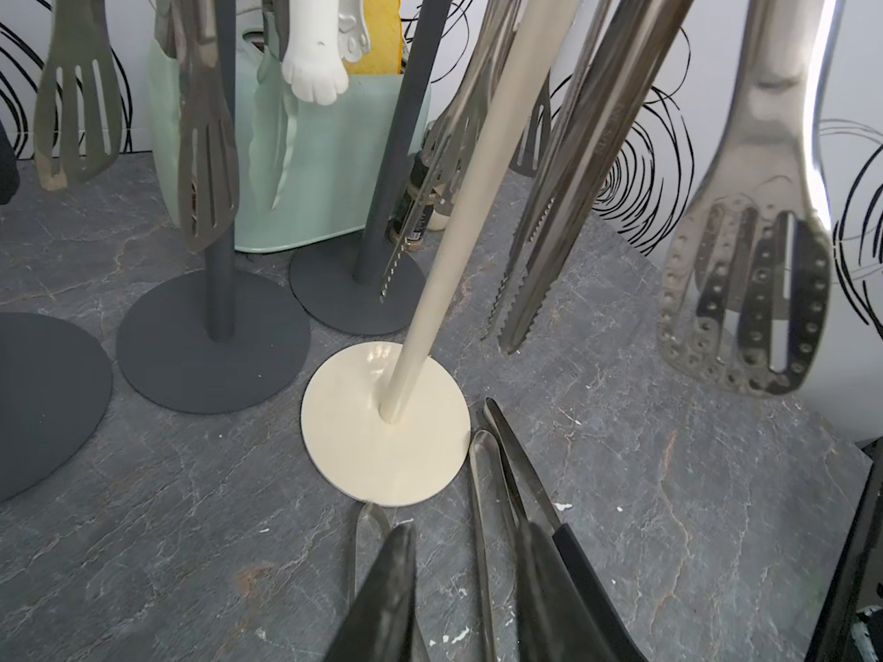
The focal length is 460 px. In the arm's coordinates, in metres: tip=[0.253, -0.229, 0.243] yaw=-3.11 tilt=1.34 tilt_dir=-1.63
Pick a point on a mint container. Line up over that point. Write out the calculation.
Mint container: at (308, 161)
Spot straight below the gripper: below the picture
Gap right in the picture ≈ -0.096 m
Gap up in the picture ≈ 0.333 m
Picture right, in the arm's axes = (cos(yaw), sin(yaw)) = (cos(-3.11), sin(-3.11)) = (-1.000, -0.032)
Picture up, in the arm's axes = (-sin(yaw), cos(yaw)) = (0.032, -1.000)
Move = gap right × picture right + gap up × picture up = -0.096 × (-1.000, -0.032) + 0.333 × (0.032, -1.000) = (0.107, -0.330) m
New position = tip + move = (0.253, -0.229) + (0.107, -0.330) = (0.360, -0.559) m
Distance to move = √(0.107² + (-0.330)²) = 0.347 m
Lined up to begin with (within 0.02 m)? 0.347 ≥ 0.02, so no
